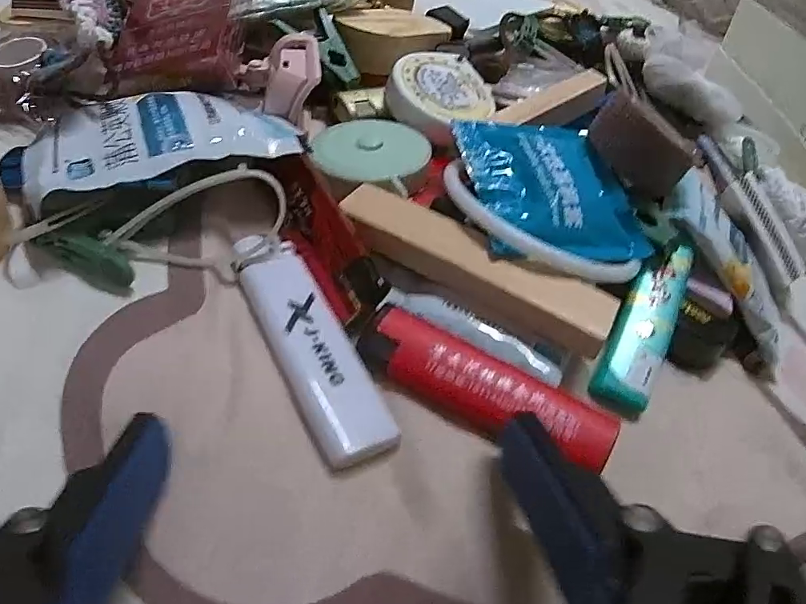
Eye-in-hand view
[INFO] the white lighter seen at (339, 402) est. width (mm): 20
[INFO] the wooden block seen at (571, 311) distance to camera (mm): 126
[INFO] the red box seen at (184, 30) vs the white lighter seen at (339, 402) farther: red box
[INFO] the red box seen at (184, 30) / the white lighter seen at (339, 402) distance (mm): 158
